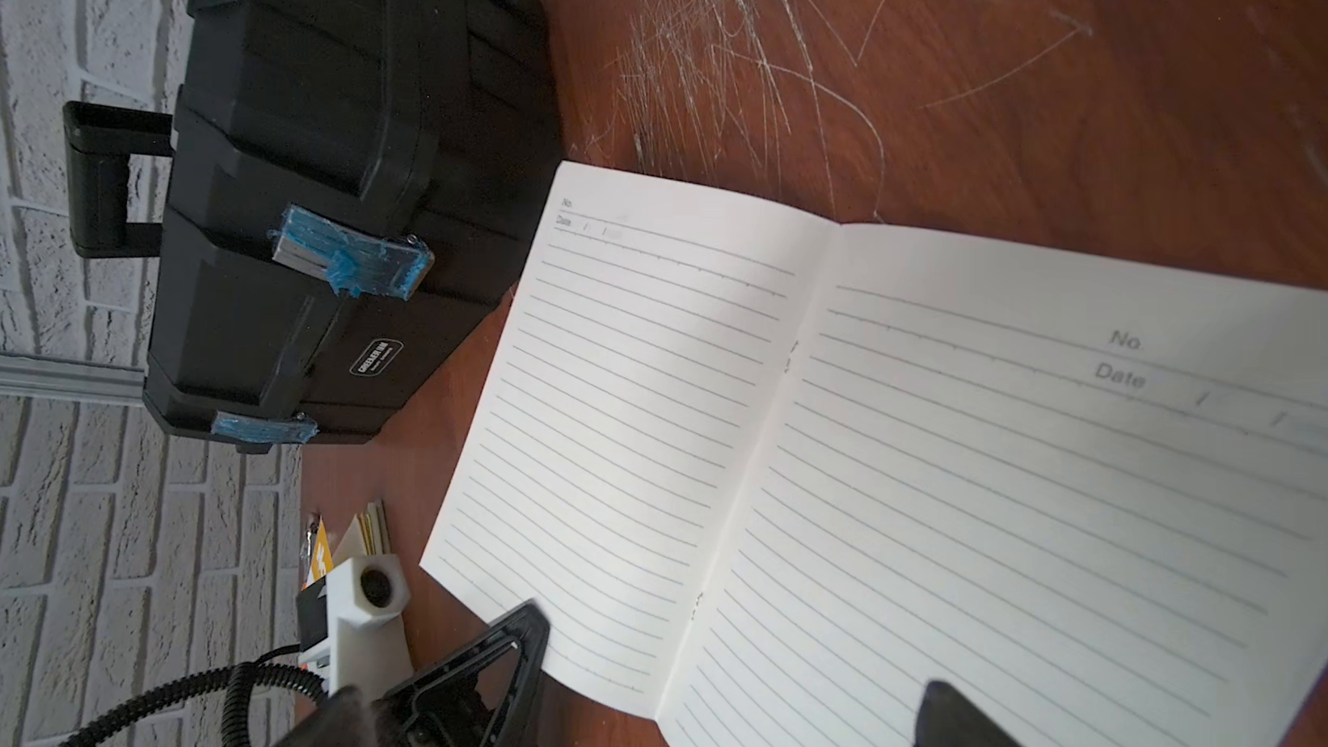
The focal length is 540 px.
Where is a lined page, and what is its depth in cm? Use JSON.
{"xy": [670, 272], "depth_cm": 22.7}
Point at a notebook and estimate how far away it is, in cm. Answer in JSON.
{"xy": [843, 462], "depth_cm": 18.2}
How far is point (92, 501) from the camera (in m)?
0.708
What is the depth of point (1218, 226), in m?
0.124
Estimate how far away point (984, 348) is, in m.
0.155
